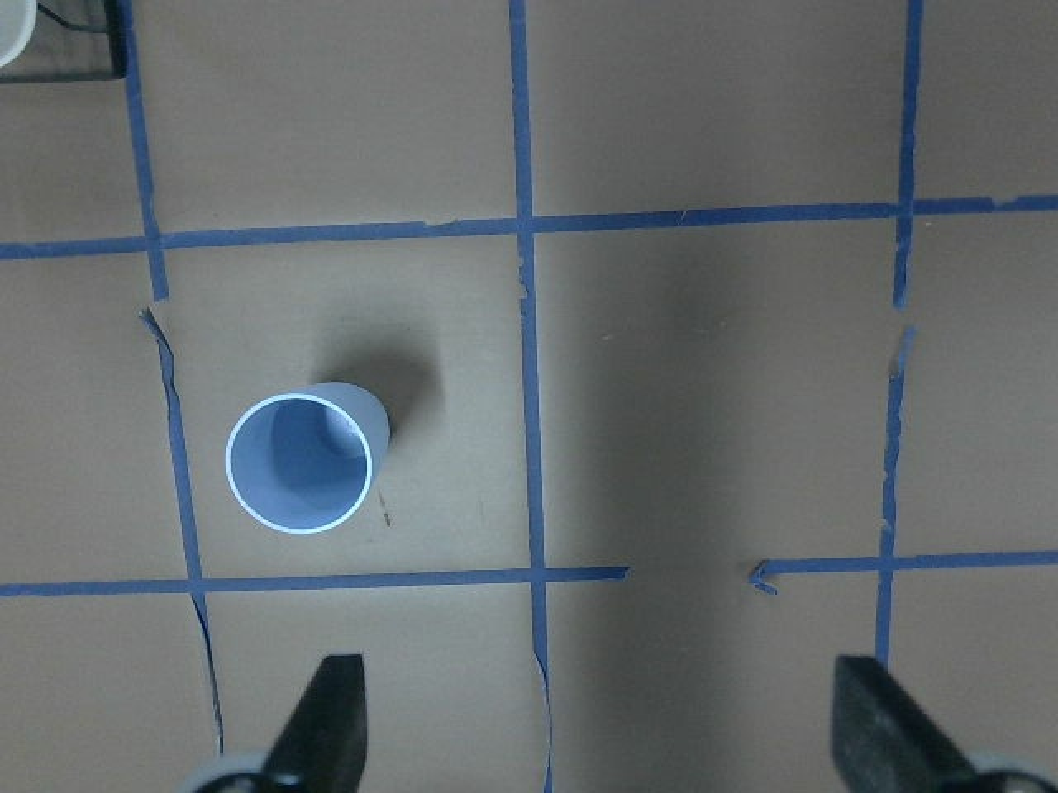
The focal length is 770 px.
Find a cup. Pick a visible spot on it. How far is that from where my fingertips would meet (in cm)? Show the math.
Where the fingertips would meet: pixel (592, 674), depth ~ 16.0 cm
Cup: pixel (306, 450), depth ~ 50.7 cm
Ahead = object depth - fingertip depth = 50.7 - 16.0 = 34.7 cm
Right of the fingertips ~ -16.2 cm
Down from the fingertips ~ -2.4 cm
Distance = sqrt(ahead**2 + right**2 + down**2) = sqrt(34.7**2 + (-16.2)**2 + (-2.4)**2) = 38.4 cm
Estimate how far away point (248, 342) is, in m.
0.510
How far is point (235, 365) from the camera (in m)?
0.513
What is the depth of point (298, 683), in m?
0.556
